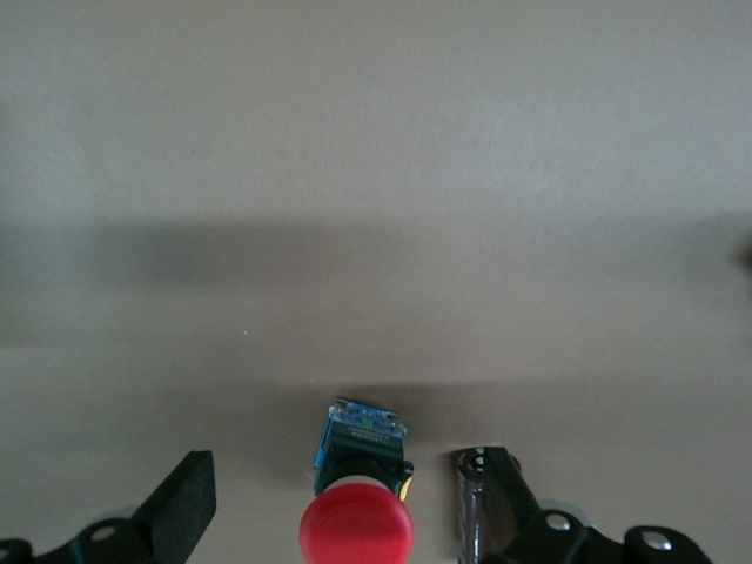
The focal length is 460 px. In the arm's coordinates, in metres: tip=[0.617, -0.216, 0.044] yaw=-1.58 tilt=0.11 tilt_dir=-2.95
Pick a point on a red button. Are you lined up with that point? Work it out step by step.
Red button: at (356, 531)
Spot straight below the gripper: (351, 459)
Gap right in the picture: about 0.002 m
Gap up in the picture: about -0.012 m
Picture right, in the arm's axes = (cos(yaw), sin(yaw)) = (cos(-1.58), sin(-1.58)) = (-0.009, -1.000)
Picture up, in the arm's axes = (-sin(yaw), cos(yaw)) = (1.000, -0.009)
Move = gap right * picture right + gap up * picture up = 0.002 * (-0.009, -1.000) + (-0.012) * (1.000, -0.009) = (-0.012, -0.002) m
Goal = tip + move = (0.617, -0.216) + (-0.012, -0.002) = (0.605, -0.218) m
Distance to move = sqrt((-0.012)^2 + (-0.002)^2) = 0.012 m
Lined up (within 0.02 m)? 0.012 < 0.02, so yes
